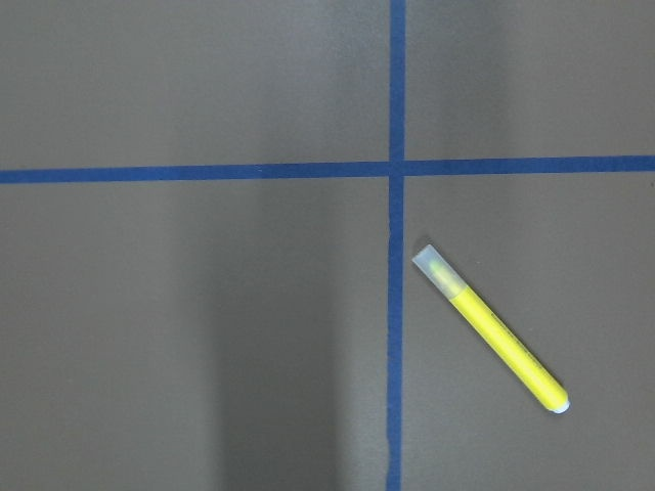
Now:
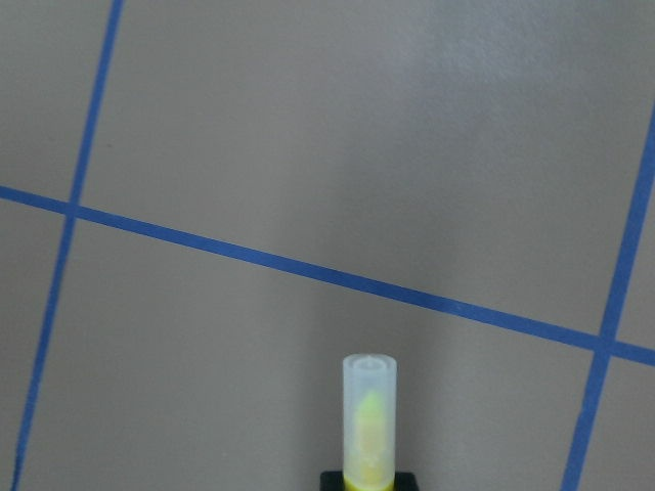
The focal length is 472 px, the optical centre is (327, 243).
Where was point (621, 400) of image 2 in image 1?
[422, 214]
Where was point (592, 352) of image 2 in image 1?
[387, 177]
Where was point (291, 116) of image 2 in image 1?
[57, 25]
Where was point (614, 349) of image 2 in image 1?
[405, 169]
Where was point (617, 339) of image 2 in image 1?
[405, 159]
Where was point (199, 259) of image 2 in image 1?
[2, 192]
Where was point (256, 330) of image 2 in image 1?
[75, 248]
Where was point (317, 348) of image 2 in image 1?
[138, 247]
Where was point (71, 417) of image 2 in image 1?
out of view
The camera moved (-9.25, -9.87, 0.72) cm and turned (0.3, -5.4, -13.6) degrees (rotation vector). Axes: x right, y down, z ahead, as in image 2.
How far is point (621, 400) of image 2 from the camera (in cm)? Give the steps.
Same point in image 1: (422, 214)
Lens distortion: small
With the camera's turn undone = (422, 214) rotated by (-0.3, 5.4, 13.6) degrees = (473, 245)
Shift in y = 245 - 400 = -155 px
Pixels from centre = 245 - 243 = 2 px
Depth = (focal length · move down - pixels from centre · move ahead) / shift = (472 · (-9.87) - 2 · 0.72) / (-155) = (-4658.64 - 1.44) / (-155) = -4660.08 / (-155) = 30.1 cm
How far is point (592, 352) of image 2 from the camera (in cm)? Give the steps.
Same point in image 1: (387, 177)
Lens distortion: small
With the camera's turn undone = (387, 177) rotated by (-0.3, 5.4, 13.6) degrees = (446, 200)
Shift in y = 200 - 352 = -152 px
Pixels from centre = 200 - 243 = -43 px
Depth = (focal length · move down - pixels from centre · move ahead) / shift = (472 · (-9.87) - (-43) · 0.72) / (-152) = (-4658.64 - (-30.96)) / (-152) = -4627.68 / (-152) = 30.4 cm
